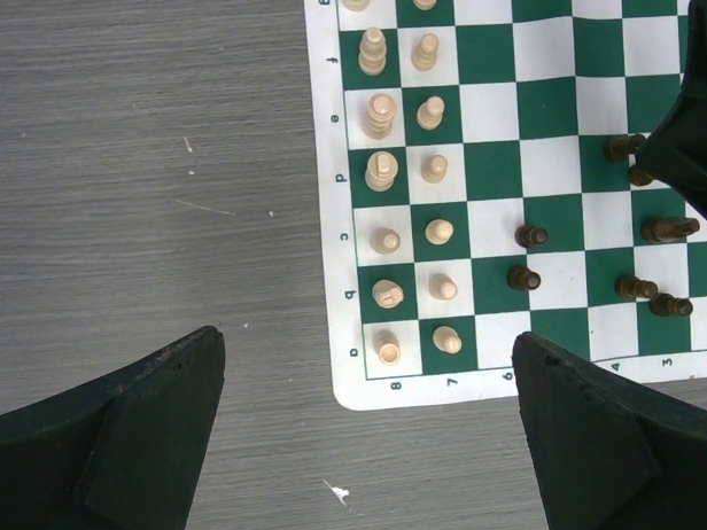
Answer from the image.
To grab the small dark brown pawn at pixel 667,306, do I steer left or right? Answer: right
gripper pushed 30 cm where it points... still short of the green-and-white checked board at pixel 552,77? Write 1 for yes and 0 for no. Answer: 0
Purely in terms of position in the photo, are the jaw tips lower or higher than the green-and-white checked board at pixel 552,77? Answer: lower
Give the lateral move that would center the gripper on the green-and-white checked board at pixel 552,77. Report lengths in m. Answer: 0.117 to the right
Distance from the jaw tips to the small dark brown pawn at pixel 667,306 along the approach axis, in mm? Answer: 108
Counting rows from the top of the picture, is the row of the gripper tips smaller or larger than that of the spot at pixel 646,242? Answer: larger
